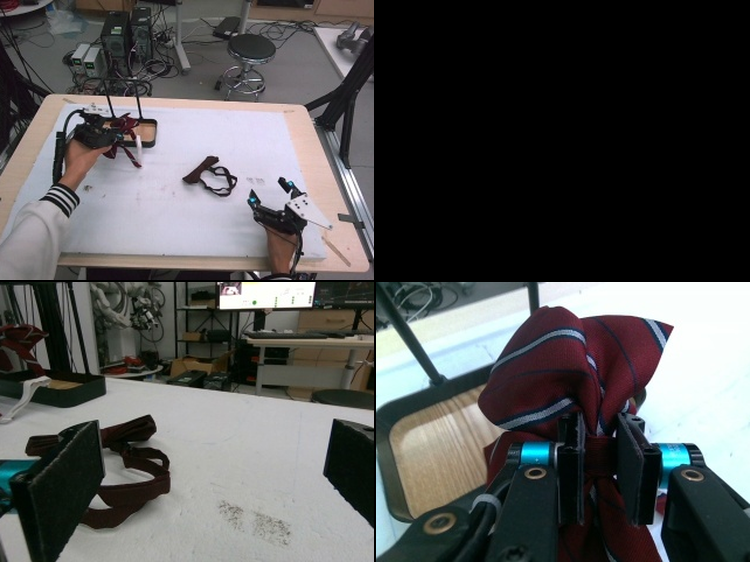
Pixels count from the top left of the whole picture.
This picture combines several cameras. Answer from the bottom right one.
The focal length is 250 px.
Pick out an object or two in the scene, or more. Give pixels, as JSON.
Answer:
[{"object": "red striped bow tie", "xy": [572, 381]}]

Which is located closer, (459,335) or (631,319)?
(631,319)

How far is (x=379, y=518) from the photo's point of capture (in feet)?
0.598

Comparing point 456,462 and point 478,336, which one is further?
point 478,336

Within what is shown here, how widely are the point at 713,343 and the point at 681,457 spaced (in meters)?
0.260

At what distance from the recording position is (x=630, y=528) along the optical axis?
0.082 m

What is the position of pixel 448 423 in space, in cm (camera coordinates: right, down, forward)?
(-9.3, 0.1, 21.0)

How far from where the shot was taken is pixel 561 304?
302 mm

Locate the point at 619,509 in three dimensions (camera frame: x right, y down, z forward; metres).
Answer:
(0.019, 0.030, 0.086)

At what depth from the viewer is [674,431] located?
0.219m

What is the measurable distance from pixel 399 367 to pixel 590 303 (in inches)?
8.64

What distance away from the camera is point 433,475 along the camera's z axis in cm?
18.9

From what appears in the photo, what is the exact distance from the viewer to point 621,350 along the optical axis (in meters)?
0.093

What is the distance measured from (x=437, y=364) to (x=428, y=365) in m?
0.074

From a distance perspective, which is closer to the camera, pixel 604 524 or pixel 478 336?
pixel 604 524

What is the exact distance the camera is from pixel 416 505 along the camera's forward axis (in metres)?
0.179

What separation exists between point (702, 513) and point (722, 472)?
17.9cm

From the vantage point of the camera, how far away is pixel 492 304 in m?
0.327
